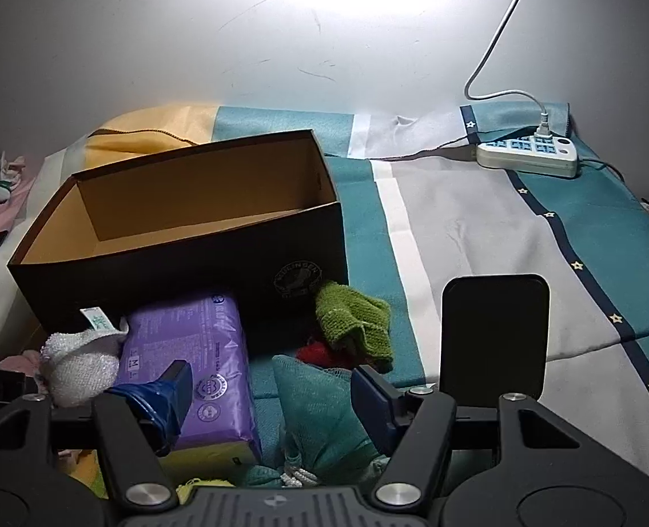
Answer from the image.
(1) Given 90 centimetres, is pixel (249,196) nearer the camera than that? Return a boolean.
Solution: true
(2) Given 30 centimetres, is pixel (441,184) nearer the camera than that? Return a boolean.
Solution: false
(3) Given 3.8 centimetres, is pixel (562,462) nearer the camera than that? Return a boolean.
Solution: false
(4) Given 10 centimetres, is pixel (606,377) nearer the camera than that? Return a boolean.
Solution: false
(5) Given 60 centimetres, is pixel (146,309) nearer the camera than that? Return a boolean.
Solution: true
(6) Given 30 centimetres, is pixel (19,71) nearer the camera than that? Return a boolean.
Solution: false
